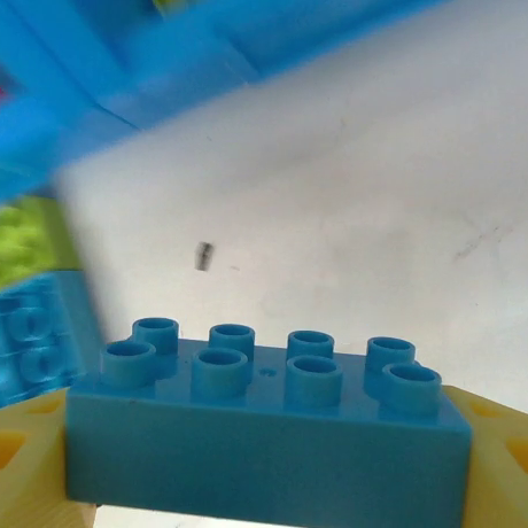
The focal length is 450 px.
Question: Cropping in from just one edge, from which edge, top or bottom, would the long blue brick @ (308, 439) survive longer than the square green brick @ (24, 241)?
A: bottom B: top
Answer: B

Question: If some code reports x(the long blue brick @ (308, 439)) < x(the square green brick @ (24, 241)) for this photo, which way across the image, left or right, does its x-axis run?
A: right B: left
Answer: B

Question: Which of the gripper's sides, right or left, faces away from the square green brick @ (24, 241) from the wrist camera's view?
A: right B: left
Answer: A

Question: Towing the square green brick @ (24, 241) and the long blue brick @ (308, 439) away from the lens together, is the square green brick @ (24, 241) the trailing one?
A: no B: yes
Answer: A

